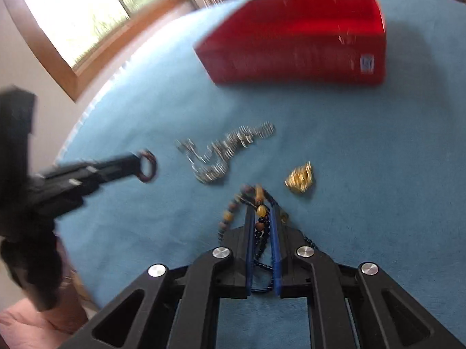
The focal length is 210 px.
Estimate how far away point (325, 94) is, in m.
0.217
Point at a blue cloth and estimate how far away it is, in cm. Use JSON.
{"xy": [423, 161], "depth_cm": 14.2}
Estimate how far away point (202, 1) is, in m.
1.567
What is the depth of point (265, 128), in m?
0.217
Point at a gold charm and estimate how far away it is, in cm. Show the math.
Location: (300, 179)
Edges: (293, 169), (310, 186)
Apparent size = √((310 − 293)² + (186 − 169)²) = 24 px
Real size ≈ 2.1 cm
Depth = focal length × real size ÷ apparent size = 210 × 2.1 ÷ 24 = 18.4 cm
